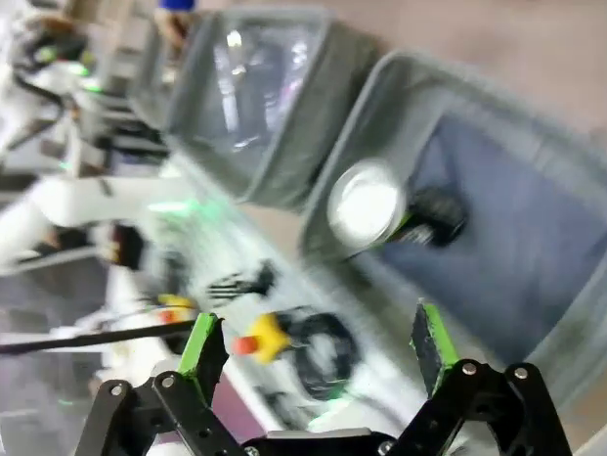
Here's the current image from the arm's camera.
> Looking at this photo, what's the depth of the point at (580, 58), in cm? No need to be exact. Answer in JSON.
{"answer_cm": 22}
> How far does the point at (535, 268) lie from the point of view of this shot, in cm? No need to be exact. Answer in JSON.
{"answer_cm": 26}
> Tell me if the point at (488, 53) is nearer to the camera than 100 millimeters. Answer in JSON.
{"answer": false}
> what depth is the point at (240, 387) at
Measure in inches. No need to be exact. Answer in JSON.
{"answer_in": 28}
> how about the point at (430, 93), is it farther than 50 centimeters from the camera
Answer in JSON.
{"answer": false}
